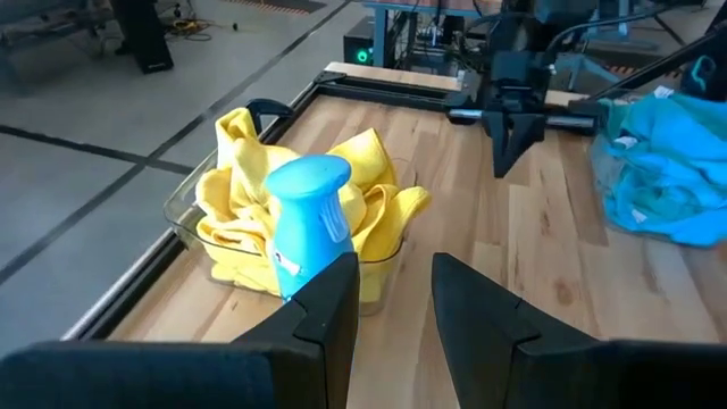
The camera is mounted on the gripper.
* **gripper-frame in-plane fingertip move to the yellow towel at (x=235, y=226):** left 148mm, then down 95mm
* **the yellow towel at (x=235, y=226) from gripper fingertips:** 313mm
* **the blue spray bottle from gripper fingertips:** 123mm
